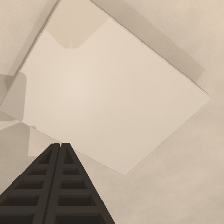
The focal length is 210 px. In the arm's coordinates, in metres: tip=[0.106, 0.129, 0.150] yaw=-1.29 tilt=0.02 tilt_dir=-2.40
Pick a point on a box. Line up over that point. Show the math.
Box: at (100, 87)
Where the gripper would land: (68, 88)
Error right in the image ≈ 0.020 m
Error up in the image ≈ 0.000 m
Image right, in the arm's axes = (cos(yaw), sin(yaw)) = (cos(-1.29), sin(-1.29)) = (0.277, -0.961)
Image up, in the arm's axes = (-sin(yaw), cos(yaw)) = (0.961, 0.277)
Move = error right * image right + error up * image up = 0.020 * (0.277, -0.961) + 0.000 * (0.961, 0.277) = (0.006, -0.019) m
Goal = tip + move = (0.106, 0.129) + (0.006, -0.019) = (0.112, 0.110) m
Distance to move = sqrt(0.006^2 + (-0.019)^2) = 0.01992 m
Lined up before moving (within 0.02 m)? 0.01992 < 0.02, so yes
